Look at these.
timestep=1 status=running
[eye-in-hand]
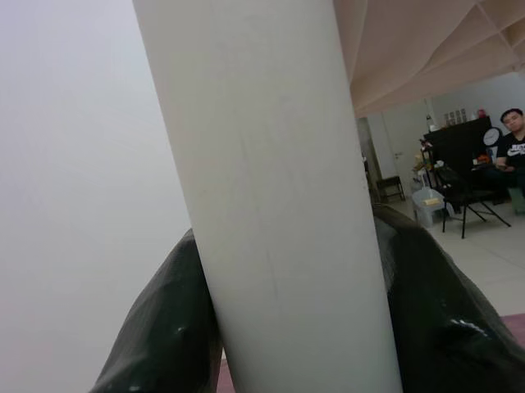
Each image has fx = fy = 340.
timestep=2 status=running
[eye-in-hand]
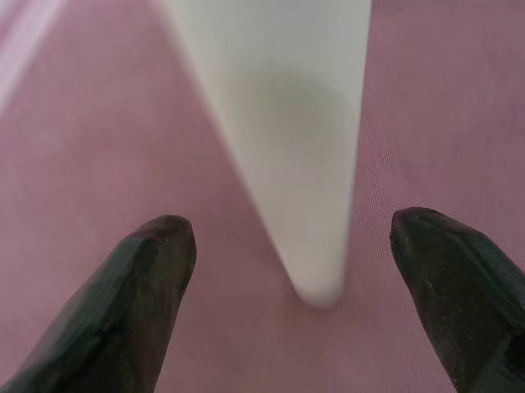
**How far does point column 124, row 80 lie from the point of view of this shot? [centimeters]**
35.4 cm

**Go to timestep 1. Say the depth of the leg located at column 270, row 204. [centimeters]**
5.6 cm

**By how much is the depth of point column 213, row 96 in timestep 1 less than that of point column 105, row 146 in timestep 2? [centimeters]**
24.8 cm

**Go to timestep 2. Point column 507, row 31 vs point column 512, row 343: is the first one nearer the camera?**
no

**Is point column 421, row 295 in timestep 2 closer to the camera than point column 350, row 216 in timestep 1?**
no

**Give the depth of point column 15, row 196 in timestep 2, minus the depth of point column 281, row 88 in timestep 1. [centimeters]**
24.6 cm

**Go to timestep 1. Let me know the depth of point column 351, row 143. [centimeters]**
6.1 cm

